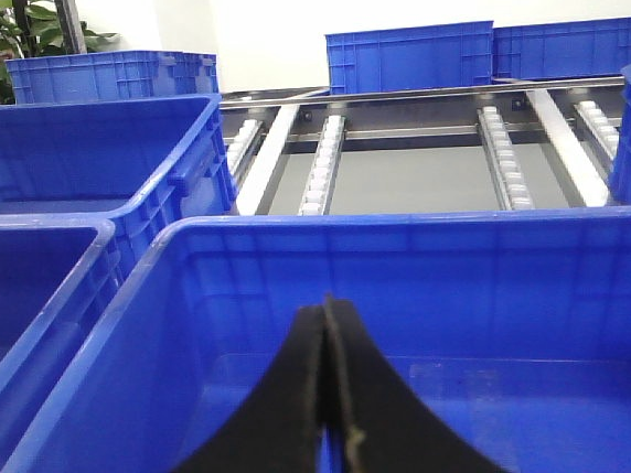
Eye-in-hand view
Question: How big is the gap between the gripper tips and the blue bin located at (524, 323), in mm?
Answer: about 408 millimeters

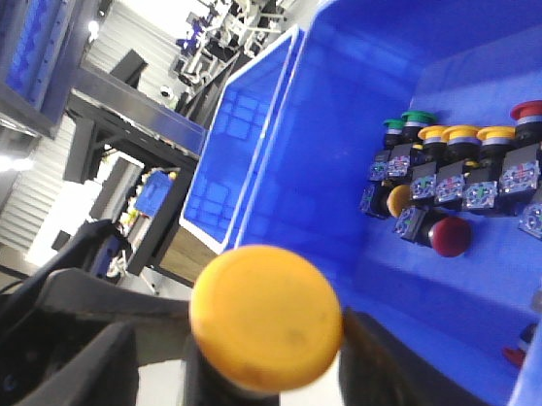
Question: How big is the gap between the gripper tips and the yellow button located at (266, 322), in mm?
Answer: about 13 millimeters

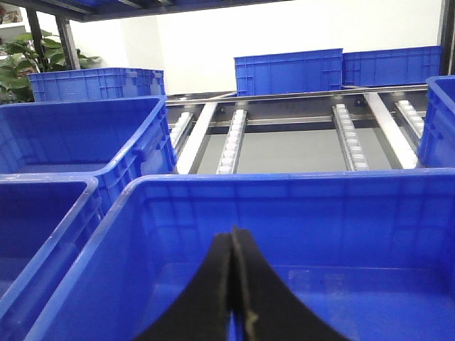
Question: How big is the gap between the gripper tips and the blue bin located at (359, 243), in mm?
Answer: about 404 millimeters

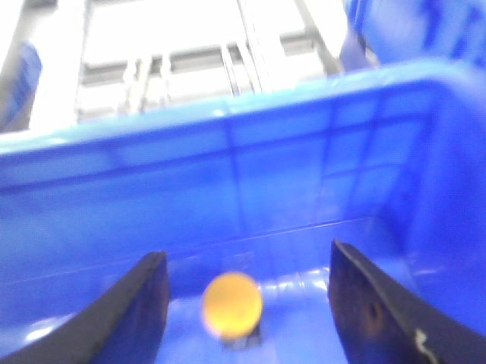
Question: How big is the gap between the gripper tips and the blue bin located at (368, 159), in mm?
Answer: about 189 millimeters

